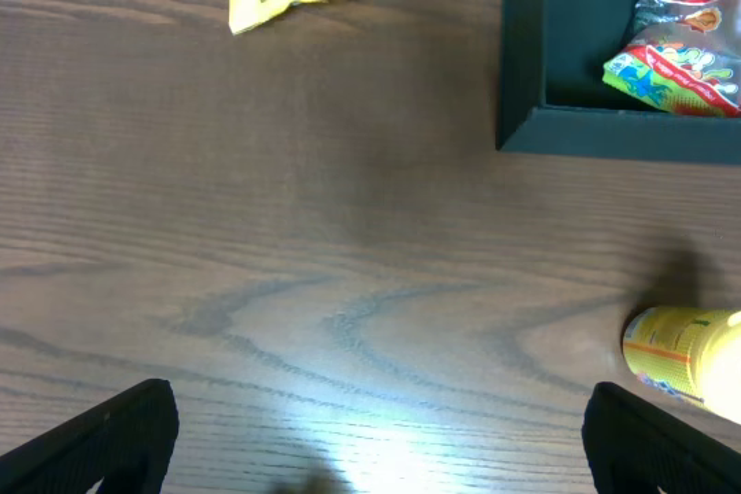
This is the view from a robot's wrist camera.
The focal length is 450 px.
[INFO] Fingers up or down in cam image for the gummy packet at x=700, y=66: Up.
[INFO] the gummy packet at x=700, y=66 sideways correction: 19.7 centimeters right.
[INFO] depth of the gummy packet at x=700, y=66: 26.8 centimeters.
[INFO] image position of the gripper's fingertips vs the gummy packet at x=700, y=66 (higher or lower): Lower.
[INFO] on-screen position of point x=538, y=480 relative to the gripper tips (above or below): Below.
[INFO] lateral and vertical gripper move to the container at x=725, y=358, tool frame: 16.9 centimeters right, then 7.0 centimeters down.
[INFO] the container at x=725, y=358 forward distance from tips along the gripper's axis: 9.8 centimeters.
